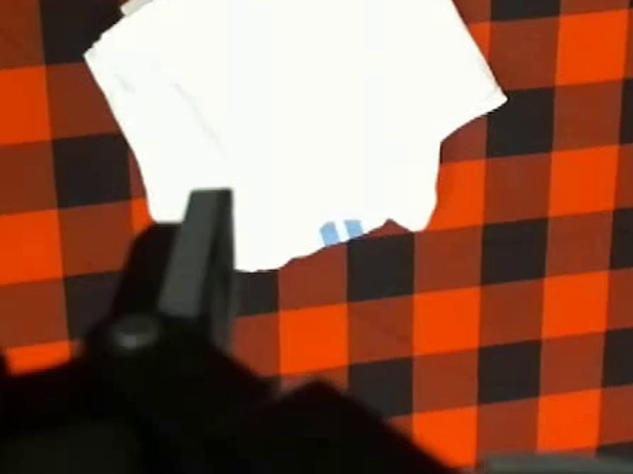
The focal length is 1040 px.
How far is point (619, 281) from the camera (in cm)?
63.4
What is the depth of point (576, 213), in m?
0.618
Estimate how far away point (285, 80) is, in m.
0.569
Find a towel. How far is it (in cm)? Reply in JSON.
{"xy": [290, 70], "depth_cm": 56.8}
